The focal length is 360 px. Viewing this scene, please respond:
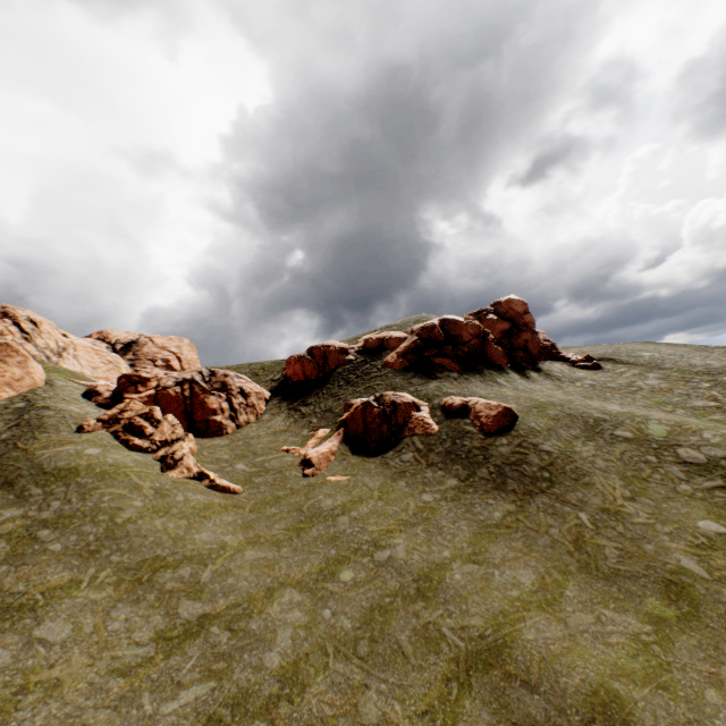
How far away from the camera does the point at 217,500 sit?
63.7 ft

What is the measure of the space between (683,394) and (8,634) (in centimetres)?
4421

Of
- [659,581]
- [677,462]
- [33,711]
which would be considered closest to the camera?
[33,711]

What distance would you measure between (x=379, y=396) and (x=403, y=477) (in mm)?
7704

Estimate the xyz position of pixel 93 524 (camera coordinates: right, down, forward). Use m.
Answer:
(-11.58, 6.95, 15.60)

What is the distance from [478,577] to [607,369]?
1329 inches

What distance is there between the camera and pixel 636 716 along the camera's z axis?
9.41 metres

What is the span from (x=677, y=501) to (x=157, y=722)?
2251 cm

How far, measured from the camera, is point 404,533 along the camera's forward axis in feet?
56.3

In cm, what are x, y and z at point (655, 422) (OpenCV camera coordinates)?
(1945, 397, 2417)

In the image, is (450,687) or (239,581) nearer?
(450,687)

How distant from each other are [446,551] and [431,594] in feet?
8.35

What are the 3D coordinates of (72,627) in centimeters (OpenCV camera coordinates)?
(-941, 856, 1173)

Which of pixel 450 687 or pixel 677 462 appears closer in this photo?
pixel 450 687

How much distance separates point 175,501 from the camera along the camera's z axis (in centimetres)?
1844

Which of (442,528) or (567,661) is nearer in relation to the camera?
(567,661)

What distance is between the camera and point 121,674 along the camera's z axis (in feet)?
35.3

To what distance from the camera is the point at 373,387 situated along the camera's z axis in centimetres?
3195

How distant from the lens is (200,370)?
108 feet

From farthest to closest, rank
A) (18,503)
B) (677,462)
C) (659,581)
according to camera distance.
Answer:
(677,462) > (18,503) > (659,581)

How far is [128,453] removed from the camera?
21375mm

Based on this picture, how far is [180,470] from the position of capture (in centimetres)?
2125

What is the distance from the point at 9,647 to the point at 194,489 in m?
9.27
